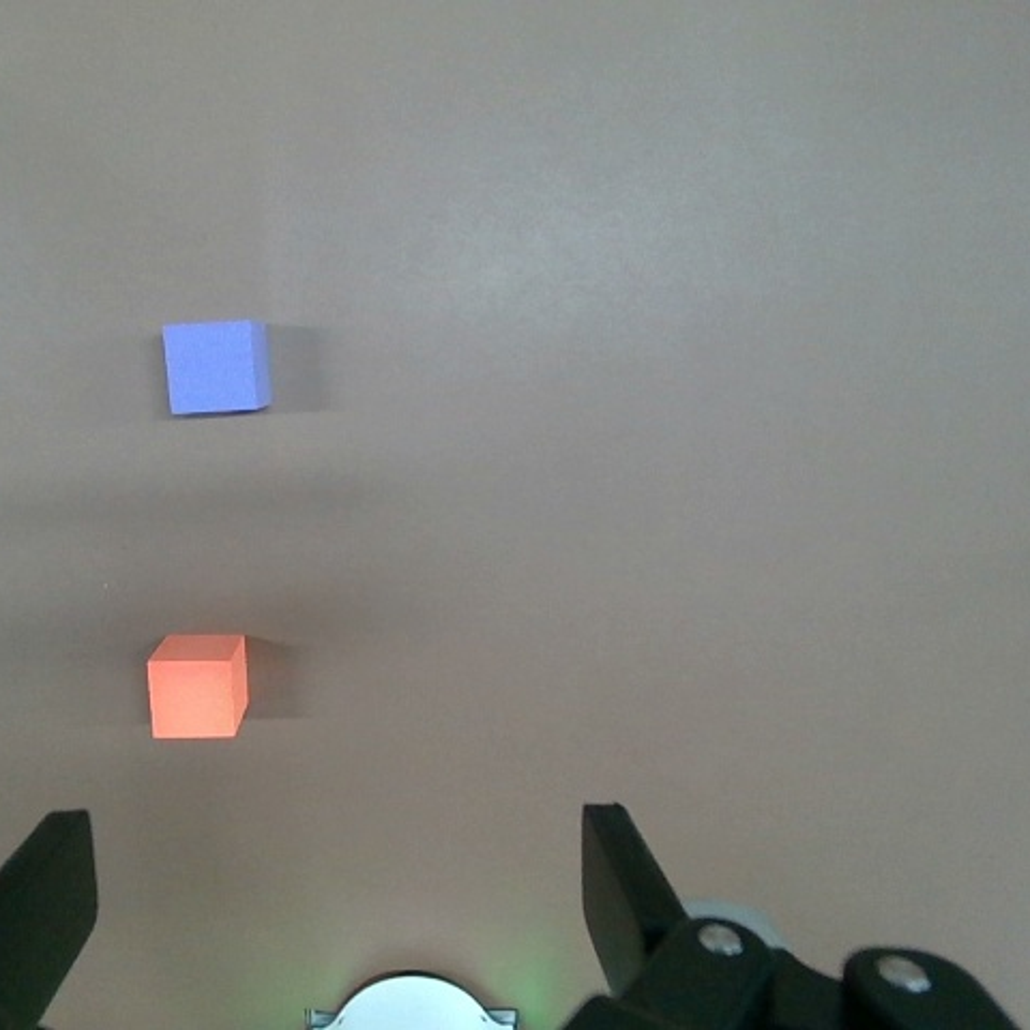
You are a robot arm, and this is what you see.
(1) How wide does the small sky-blue matte cube near <213, 359> measure?
Solution: about 7cm
(2) How far does the orange block near <200, 696> lie from the point of view of this shot?
Solution: about 61cm
(3) How far would I have to move to get from the orange block near <200, 696> to the small sky-blue matte cube near <213, 359> in a straight line?
Solution: about 24cm
(4) Say the depth of the small sky-blue matte cube near <213, 359>.
Solution: about 56cm
